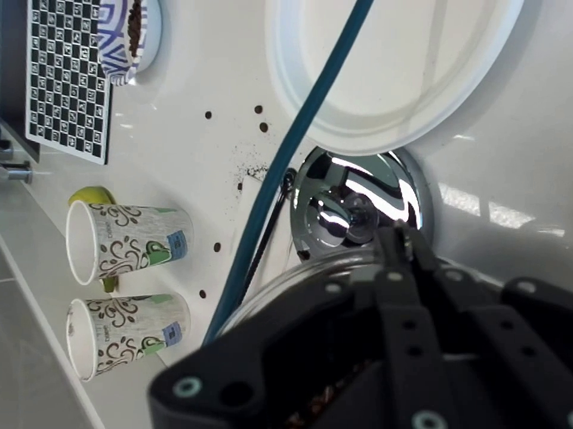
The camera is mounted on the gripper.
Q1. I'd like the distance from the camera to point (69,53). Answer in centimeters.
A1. 72.4 centimeters

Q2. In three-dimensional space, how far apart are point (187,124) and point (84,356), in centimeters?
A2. 28.3 centimeters

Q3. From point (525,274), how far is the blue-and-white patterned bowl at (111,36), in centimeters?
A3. 59.6 centimeters

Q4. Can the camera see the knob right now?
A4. Yes

